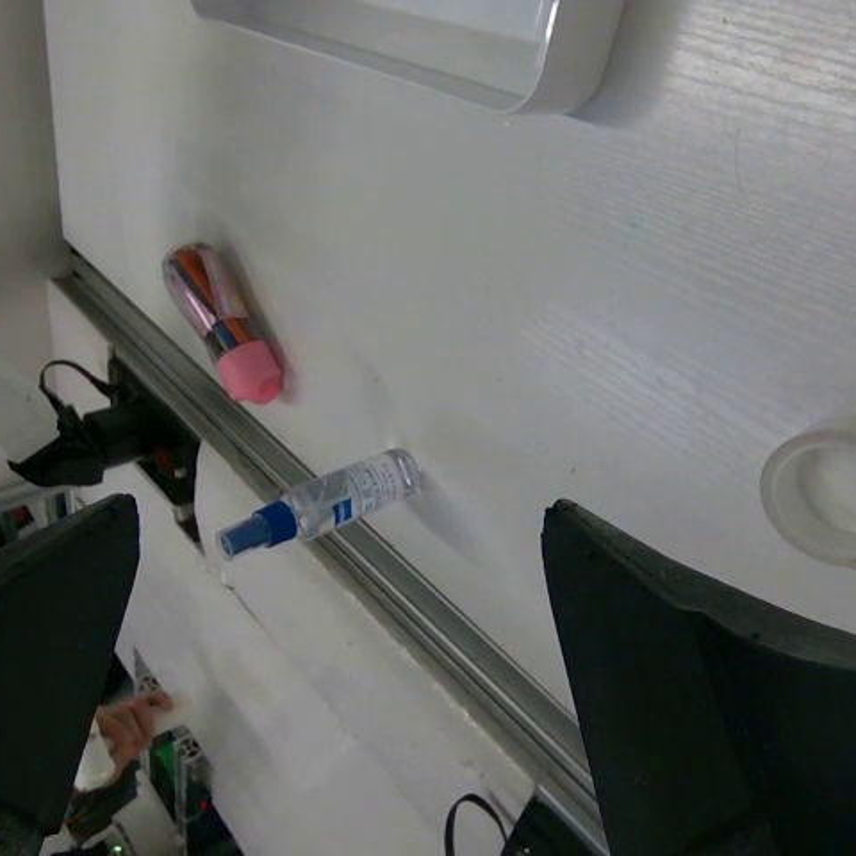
**Question:** By how much should the gripper move forward to bring its tips level with the metal rail at pixel (x=530, y=723)?
**Answer:** 2.0 inches.

**Question:** Could you estimate how far the bottle at pixel (x=323, y=503) is from the fingertips of the gripper?
**Answer:** 9.8 inches.

**Question:** gap between jaw tips and the tray at pixel (x=502, y=54)?
**Answer:** 10.0 inches.

**Question:** How much do the fingers need to go left or right to get in line with the metal rail at pixel (x=530, y=723)?
**Answer:** Right by 4.1 inches.

